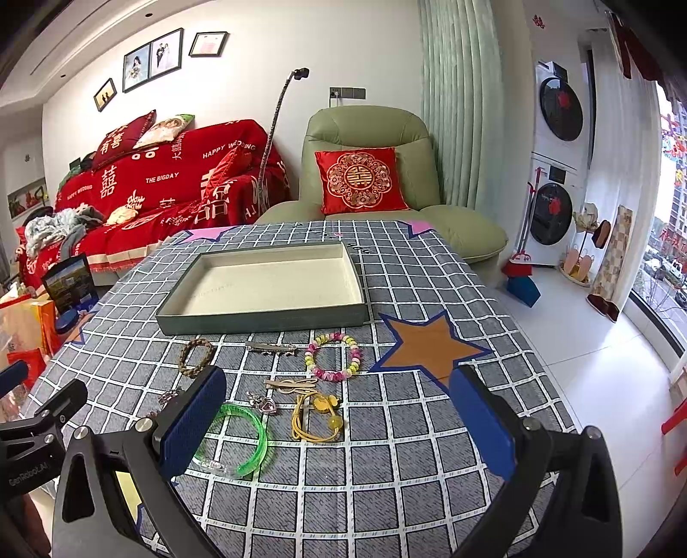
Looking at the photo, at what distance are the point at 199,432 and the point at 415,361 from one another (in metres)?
0.26

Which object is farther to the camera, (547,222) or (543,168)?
(547,222)

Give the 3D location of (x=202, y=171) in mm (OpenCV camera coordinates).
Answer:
(-903, -818, 1475)

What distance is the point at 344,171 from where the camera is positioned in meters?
1.17

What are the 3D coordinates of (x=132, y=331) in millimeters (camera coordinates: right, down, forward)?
(-323, 59, 323)

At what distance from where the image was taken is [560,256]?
162.0 cm

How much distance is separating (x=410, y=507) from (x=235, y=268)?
0.47 meters

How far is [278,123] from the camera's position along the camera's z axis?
5.201 ft

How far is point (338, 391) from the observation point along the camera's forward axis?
257mm

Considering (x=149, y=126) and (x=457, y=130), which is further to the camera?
(x=149, y=126)

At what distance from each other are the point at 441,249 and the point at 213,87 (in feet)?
6.77

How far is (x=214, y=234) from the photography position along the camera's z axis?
2.200 ft

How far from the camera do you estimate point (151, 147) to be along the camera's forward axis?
4.494 feet

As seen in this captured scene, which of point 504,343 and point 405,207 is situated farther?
point 405,207

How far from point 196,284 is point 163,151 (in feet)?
5.63

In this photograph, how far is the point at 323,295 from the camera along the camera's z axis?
1.324ft

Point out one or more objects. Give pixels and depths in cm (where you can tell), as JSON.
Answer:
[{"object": "cream floor", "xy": [268, 283], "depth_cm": 43.2}, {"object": "green bangle", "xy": [238, 442]}, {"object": "pastel bead bracelet", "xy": [332, 361]}, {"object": "silver clip", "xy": [272, 348], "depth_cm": 30.3}, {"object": "braided bracelet", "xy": [196, 356]}, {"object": "green armchair", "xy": [418, 171], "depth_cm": 127.6}]

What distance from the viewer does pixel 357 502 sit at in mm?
159
